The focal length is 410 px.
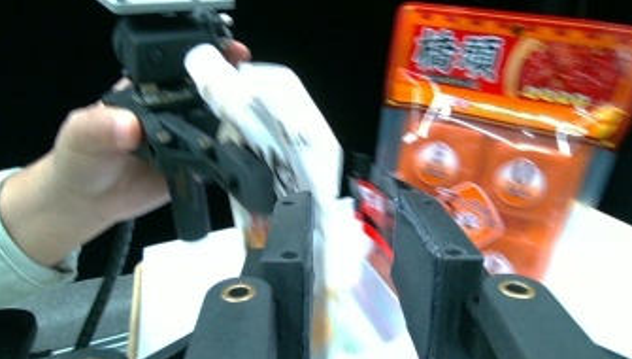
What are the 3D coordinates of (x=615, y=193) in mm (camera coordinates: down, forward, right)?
(52, 1475, 1096)

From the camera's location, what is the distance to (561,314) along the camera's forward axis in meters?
0.061

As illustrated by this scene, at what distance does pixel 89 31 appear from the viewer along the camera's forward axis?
1.012 meters

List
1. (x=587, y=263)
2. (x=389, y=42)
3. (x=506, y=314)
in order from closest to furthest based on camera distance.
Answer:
1. (x=506, y=314)
2. (x=587, y=263)
3. (x=389, y=42)

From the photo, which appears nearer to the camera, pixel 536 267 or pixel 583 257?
pixel 536 267

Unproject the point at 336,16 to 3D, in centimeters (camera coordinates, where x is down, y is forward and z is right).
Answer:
(-47.3, 120.7, 6.1)

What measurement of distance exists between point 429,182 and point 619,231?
0.289 meters

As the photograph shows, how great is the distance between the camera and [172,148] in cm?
20.6

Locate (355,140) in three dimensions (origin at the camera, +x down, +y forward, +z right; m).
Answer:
(-0.129, 1.386, 0.134)

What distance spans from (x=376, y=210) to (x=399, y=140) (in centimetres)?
7.6

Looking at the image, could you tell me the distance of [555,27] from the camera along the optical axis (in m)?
0.306

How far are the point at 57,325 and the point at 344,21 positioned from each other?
1.380 metres

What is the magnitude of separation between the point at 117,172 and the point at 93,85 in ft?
3.040

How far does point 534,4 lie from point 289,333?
5.034ft

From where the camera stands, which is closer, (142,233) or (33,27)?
(33,27)

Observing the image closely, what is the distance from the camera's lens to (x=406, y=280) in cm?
9.1

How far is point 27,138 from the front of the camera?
106.0 centimetres

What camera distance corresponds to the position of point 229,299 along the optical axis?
0.216 feet

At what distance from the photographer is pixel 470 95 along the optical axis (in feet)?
1.126

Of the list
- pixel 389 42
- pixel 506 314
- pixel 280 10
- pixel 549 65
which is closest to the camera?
pixel 506 314

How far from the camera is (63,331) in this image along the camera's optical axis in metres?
1.361

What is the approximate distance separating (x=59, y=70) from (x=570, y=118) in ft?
3.636

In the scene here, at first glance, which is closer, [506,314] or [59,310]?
[506,314]
